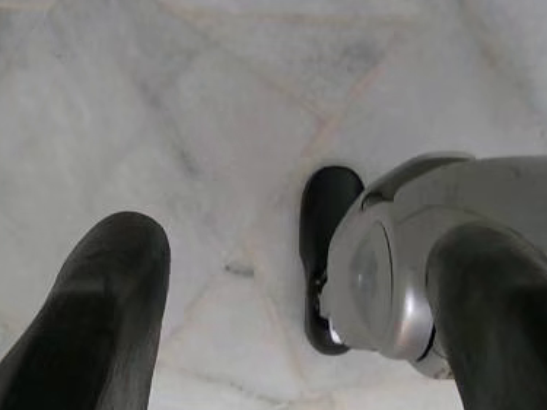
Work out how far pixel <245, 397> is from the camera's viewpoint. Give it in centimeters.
64.6 centimeters.

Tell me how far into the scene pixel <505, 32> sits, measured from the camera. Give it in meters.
0.622 meters.

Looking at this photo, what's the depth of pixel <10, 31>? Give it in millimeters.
642 millimeters.

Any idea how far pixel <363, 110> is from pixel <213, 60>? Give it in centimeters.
16.8 centimeters.

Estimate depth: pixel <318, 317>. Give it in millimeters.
614 millimeters.

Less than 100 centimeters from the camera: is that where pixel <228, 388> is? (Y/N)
Y.

